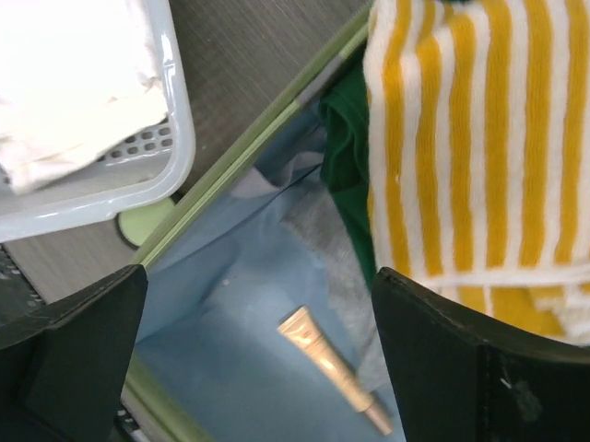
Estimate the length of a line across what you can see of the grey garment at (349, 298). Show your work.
Physical span ≈ 15.0 cm
Opposite edges: (302, 199), (389, 381)
Apparent span = √((389 − 302)² + (381 − 199)²) = 202 px
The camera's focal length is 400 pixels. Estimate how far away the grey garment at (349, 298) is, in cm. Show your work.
Distance = focal length × physical span ÷ apparent span = 400 × 15.0 ÷ 202 = 29.7 cm
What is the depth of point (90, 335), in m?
0.104
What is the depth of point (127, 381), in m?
0.243
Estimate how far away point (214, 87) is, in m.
0.334
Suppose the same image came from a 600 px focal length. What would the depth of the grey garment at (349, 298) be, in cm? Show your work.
Distance = focal length × physical span ÷ apparent span = 600 × 15.0 ÷ 202 = 44.6 cm
